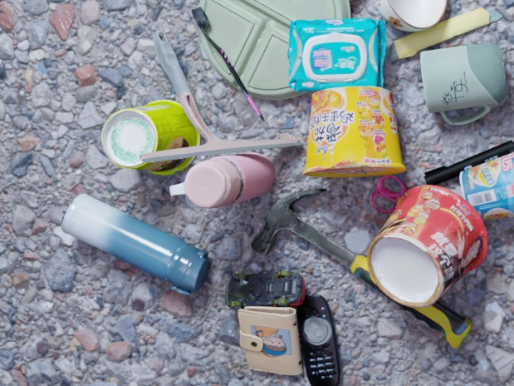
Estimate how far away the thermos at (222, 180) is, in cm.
101.2
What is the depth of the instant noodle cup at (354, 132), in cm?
102.1
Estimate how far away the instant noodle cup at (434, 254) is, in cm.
98.6
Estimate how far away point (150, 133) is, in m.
1.01
